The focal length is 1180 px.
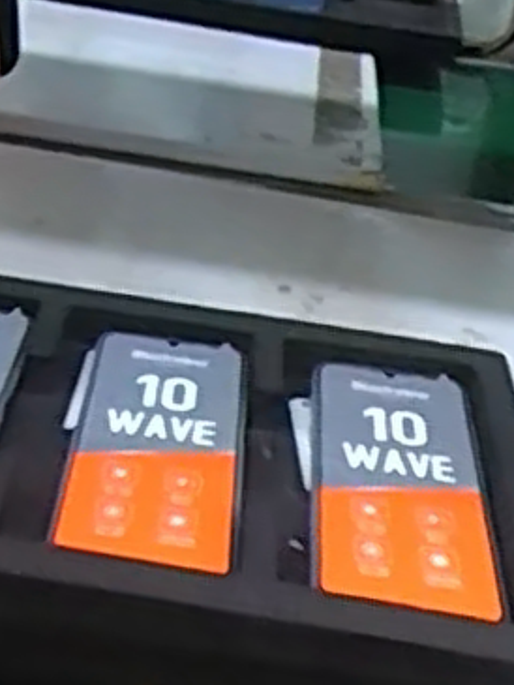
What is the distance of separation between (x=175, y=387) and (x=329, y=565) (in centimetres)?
13.2

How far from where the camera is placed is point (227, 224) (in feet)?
2.95

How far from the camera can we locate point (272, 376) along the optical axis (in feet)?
1.96

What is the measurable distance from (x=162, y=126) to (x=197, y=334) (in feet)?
1.46

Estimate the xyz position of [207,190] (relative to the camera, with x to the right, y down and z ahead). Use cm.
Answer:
(-3.8, -11.8, 91.1)

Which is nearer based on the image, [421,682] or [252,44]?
[421,682]

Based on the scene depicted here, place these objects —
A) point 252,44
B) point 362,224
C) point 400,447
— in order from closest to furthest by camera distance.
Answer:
point 400,447
point 362,224
point 252,44

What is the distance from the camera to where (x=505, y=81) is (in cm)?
139.3

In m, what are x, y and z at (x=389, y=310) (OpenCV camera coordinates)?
(0.087, -0.022, 0.801)

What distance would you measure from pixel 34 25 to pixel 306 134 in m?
0.37

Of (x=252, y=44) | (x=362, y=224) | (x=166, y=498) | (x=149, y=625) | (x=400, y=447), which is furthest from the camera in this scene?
(x=252, y=44)

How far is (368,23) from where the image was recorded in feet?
4.27

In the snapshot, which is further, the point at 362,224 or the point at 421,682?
the point at 362,224

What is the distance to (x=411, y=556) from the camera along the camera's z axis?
0.53m

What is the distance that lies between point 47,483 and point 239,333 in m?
0.16

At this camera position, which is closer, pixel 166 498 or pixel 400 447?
pixel 166 498

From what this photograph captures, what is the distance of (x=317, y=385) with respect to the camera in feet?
2.04

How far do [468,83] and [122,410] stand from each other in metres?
0.94

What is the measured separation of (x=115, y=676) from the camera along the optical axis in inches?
19.79

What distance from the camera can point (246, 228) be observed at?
89.7cm

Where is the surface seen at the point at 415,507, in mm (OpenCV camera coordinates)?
(71, 74, 555)

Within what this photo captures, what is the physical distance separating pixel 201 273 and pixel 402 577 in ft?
1.12

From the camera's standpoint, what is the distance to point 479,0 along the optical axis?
56.22 inches
